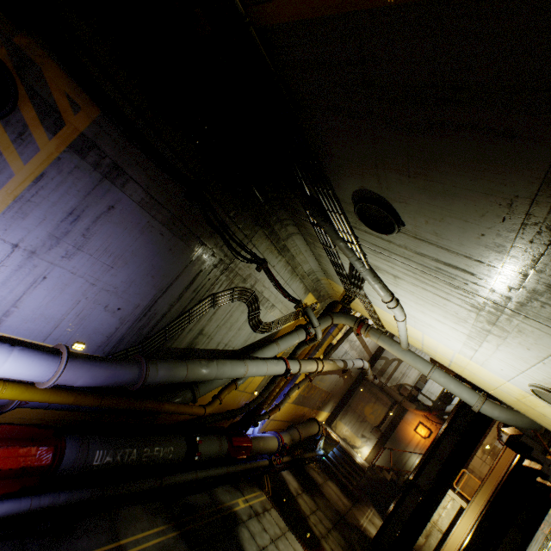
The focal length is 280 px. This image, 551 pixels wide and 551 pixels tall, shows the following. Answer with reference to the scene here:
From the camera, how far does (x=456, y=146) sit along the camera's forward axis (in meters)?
2.59

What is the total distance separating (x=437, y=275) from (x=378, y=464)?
1888 centimetres

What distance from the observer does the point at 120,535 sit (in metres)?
5.06

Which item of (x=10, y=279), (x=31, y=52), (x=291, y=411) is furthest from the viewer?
(x=291, y=411)

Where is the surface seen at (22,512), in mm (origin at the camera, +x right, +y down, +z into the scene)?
(-3808, 3575, 4152)

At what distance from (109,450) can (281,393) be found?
895 centimetres

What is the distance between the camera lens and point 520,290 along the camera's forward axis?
3652 millimetres

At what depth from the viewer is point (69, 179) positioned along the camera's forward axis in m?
4.11

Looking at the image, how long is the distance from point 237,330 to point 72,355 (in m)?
4.65

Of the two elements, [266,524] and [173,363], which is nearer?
[173,363]

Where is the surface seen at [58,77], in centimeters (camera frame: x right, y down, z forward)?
(-281, -256, 357)

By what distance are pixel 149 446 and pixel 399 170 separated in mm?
7513

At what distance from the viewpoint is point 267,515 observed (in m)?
8.52

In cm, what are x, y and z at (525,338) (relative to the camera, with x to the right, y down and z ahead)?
(412, 104, 454)

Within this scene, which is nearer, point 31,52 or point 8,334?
point 31,52

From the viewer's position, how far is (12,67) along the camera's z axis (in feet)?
10.8

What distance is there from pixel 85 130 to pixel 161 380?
14.7 ft

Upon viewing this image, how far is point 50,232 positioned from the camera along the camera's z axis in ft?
13.9

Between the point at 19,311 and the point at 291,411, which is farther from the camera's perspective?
the point at 291,411

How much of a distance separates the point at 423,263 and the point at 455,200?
1.77 m

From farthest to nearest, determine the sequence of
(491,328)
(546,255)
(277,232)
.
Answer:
(277,232)
(491,328)
(546,255)

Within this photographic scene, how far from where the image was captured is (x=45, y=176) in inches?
154

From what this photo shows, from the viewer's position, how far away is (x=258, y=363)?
8.10 metres
